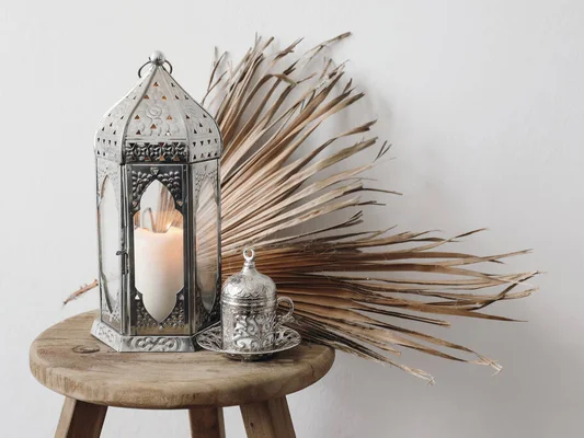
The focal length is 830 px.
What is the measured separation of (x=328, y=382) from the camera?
1.45m

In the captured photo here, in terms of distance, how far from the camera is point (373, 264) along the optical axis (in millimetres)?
1238

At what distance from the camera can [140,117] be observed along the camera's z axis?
1.10 metres

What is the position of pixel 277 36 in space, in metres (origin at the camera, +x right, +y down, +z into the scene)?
(-0.02, -0.30, 1.37)

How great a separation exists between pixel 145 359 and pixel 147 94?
0.35 m

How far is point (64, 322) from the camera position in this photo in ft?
4.14

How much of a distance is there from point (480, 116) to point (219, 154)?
446mm

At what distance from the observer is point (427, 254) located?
3.93ft

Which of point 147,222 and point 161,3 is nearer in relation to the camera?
point 147,222

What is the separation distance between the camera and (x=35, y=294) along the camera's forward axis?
1511mm

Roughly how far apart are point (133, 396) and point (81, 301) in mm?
546

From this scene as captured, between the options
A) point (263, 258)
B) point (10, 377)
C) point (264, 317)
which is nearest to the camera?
point (264, 317)

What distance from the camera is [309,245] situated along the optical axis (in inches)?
50.1

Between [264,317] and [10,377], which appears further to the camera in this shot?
[10,377]

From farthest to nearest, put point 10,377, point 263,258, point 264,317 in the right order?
point 10,377
point 263,258
point 264,317

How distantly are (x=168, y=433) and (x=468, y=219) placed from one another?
0.67 m

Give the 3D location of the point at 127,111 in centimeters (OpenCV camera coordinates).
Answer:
(-22, -14, 110)

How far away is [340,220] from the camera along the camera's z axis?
1392mm

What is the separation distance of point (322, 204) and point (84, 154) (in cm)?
43

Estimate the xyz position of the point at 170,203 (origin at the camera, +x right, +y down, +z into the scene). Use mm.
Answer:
(-163, -21, 1112)

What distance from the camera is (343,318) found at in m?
1.17

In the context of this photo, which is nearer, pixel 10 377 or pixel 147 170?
pixel 147 170

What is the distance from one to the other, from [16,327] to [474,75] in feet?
3.03
